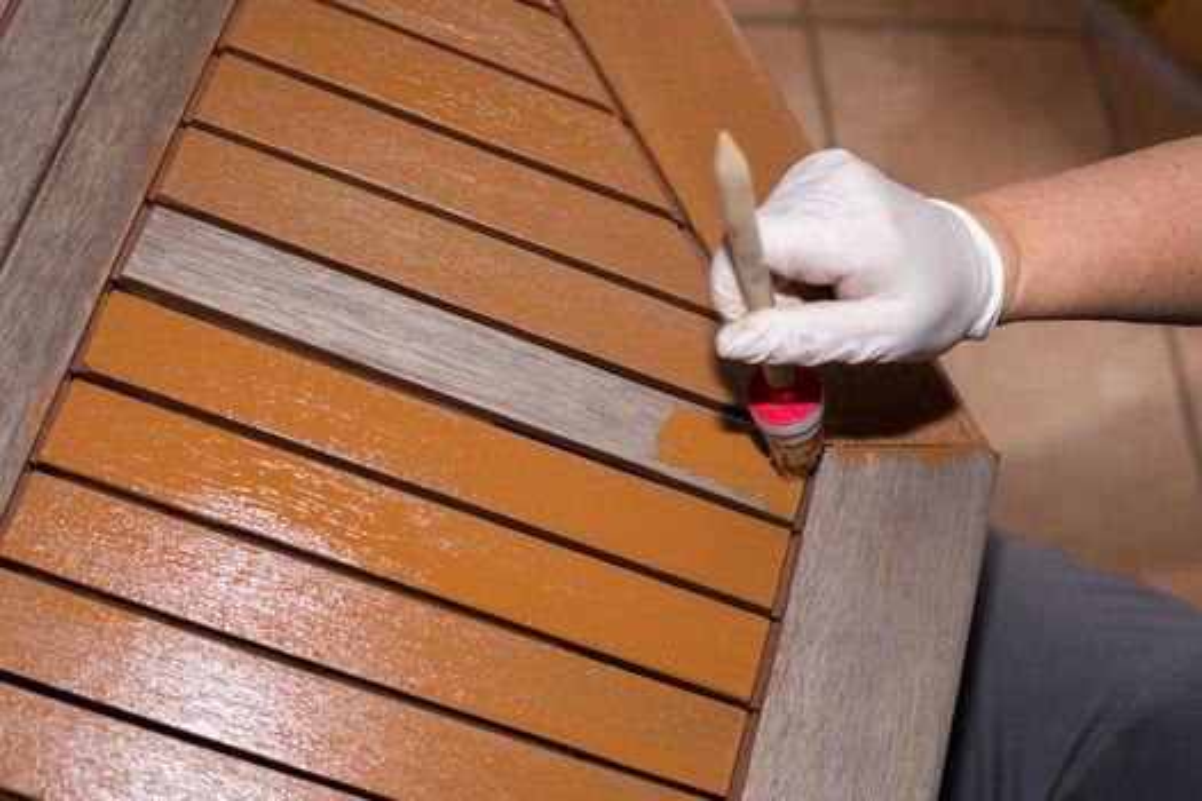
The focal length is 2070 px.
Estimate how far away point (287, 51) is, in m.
0.991
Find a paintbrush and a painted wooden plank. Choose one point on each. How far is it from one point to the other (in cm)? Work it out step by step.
Paintbrush: pixel (770, 383), depth ≈ 93.7 cm
Painted wooden plank: pixel (372, 632), depth ≈ 90.9 cm
Difference in the image plane ≈ 20.8 cm
Depth difference = 93.7 - 90.9 = 2.8 cm
Total distance = sqrt(difference in the image plane^2 + depth difference^2) = sqrt(20.8^2 + 2.8^2) = 21.0 cm
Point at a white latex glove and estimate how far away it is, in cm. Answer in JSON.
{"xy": [866, 268], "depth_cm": 96.1}
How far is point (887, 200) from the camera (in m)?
0.971
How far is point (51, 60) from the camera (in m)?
0.968
